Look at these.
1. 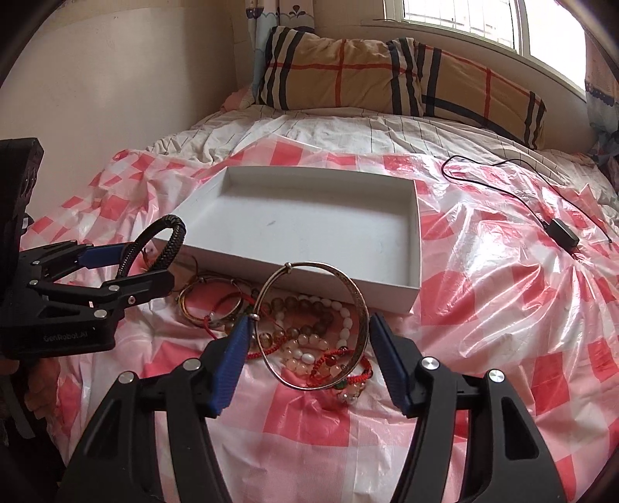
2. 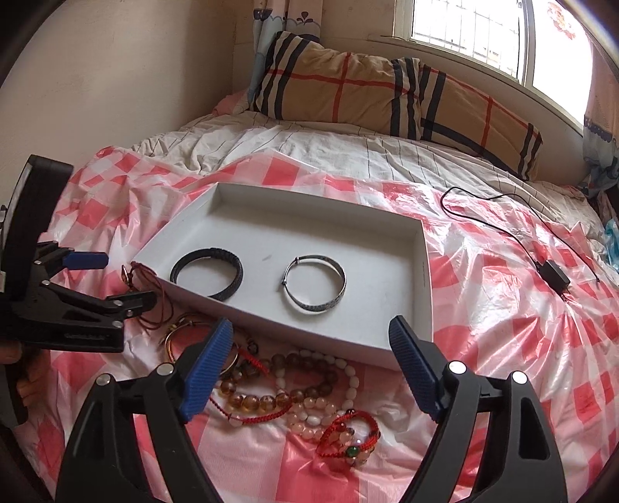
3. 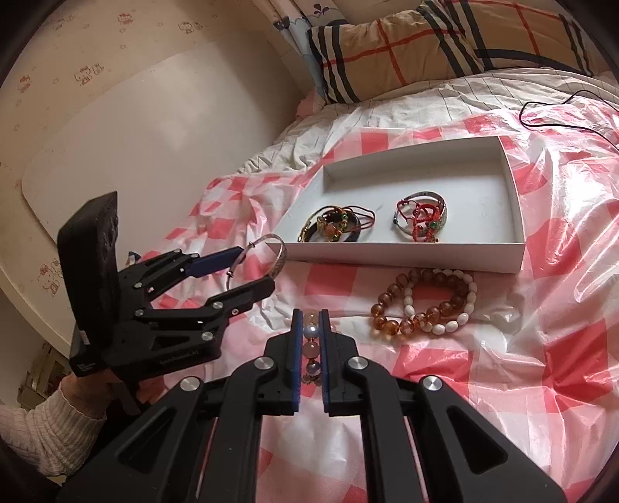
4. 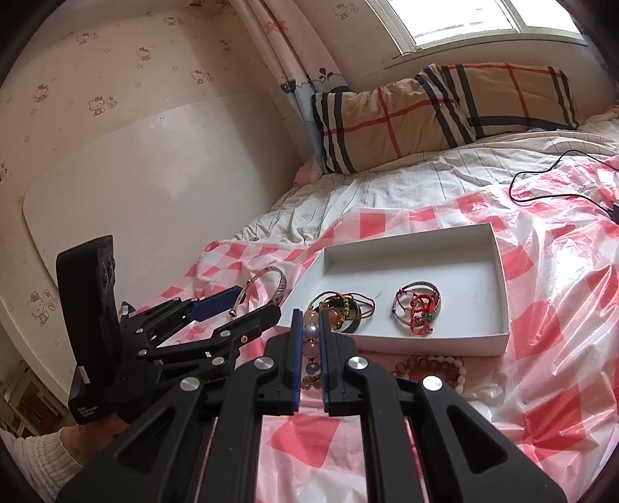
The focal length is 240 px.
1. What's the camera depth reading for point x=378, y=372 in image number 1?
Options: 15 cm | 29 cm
15 cm
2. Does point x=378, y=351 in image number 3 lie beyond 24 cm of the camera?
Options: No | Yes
No
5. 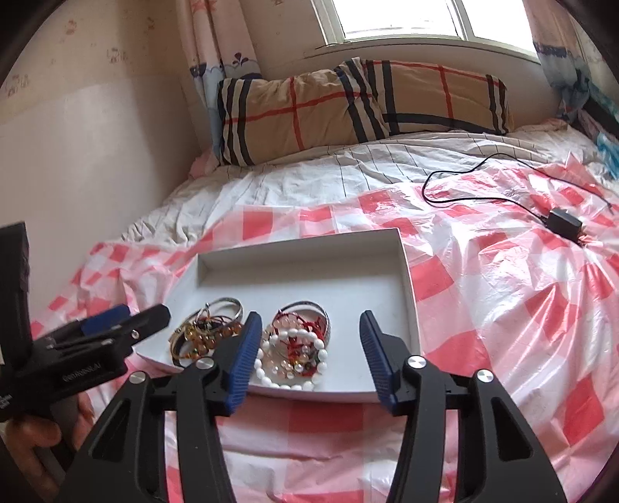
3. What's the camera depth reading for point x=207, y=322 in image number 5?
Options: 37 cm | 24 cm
24 cm
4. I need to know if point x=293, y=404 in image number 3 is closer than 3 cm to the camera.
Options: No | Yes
No
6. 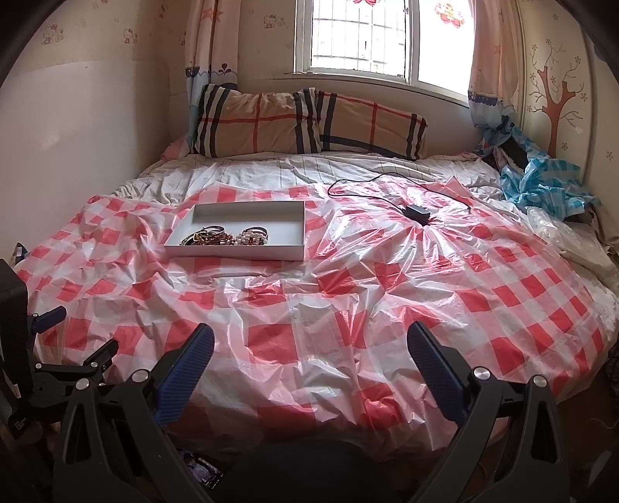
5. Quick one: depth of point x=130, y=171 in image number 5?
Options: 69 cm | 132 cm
69 cm
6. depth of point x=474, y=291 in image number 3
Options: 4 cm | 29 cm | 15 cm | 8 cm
15 cm
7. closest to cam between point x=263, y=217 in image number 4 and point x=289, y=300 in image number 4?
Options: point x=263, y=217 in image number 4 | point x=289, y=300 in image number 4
point x=289, y=300 in image number 4
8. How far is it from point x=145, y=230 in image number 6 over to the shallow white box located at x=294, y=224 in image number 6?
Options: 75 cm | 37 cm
37 cm
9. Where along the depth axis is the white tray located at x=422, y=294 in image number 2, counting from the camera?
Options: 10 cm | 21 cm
21 cm
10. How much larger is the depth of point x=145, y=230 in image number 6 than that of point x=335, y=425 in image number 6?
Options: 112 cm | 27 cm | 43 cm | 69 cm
27 cm
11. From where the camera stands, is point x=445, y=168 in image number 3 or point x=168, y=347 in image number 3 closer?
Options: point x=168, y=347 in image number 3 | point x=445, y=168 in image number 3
point x=168, y=347 in image number 3
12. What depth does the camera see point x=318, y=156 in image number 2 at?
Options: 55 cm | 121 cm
55 cm
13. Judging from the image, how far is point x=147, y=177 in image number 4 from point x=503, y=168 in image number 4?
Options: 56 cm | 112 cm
112 cm
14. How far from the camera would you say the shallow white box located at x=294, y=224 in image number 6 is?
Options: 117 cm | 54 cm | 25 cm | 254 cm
54 cm
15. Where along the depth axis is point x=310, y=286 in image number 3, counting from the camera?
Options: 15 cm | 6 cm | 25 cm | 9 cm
25 cm
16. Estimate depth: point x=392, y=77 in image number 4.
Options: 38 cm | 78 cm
78 cm
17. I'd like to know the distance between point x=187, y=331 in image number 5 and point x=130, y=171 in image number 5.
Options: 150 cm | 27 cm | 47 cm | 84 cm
84 cm
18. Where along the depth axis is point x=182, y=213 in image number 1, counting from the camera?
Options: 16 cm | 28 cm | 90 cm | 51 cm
28 cm
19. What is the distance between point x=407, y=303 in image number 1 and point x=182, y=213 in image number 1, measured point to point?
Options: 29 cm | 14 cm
29 cm
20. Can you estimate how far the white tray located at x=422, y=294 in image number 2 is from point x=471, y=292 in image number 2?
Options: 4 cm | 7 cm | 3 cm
7 cm
